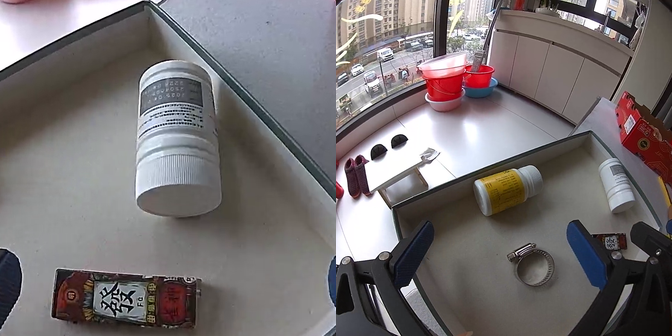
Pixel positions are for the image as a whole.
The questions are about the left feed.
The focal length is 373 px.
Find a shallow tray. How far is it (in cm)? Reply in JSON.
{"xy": [292, 152], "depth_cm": 16.7}
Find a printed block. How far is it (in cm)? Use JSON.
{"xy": [126, 299], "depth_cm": 15.2}
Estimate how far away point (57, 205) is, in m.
0.189
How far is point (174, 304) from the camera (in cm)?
15.1
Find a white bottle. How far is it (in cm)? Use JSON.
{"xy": [177, 137], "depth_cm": 16.4}
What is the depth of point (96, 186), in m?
0.194
